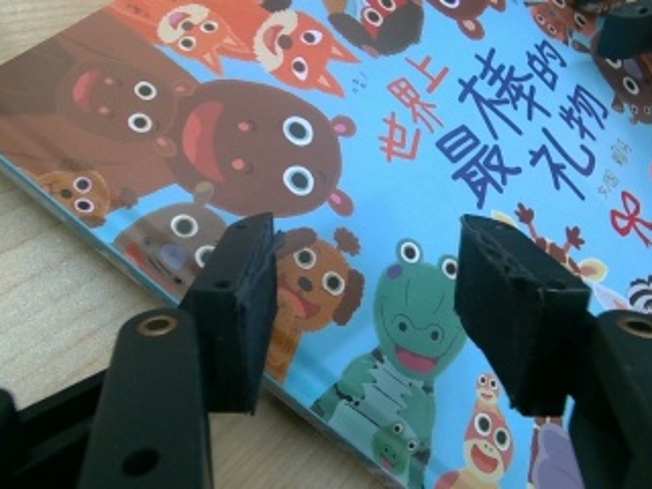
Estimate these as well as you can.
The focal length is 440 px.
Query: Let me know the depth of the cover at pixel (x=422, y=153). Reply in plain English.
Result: The distance between the lens and the cover at pixel (x=422, y=153) is 5.6 inches.
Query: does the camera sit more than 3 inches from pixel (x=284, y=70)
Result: yes
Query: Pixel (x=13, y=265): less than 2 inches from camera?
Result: no
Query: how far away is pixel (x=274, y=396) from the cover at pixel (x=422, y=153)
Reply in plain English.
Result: The 3D distance between the cover at pixel (x=422, y=153) and pixel (x=274, y=396) comes to 3.4 inches.
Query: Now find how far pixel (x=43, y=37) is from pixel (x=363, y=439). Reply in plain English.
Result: The distance separating pixel (x=363, y=439) and pixel (x=43, y=37) is roughly 5.7 inches.
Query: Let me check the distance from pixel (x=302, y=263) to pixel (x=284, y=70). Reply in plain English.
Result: The distance separating pixel (x=302, y=263) and pixel (x=284, y=70) is roughly 2.4 inches.
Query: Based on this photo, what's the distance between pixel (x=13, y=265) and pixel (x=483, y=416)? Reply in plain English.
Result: The distance from pixel (x=13, y=265) to pixel (x=483, y=416) is 5.1 inches.
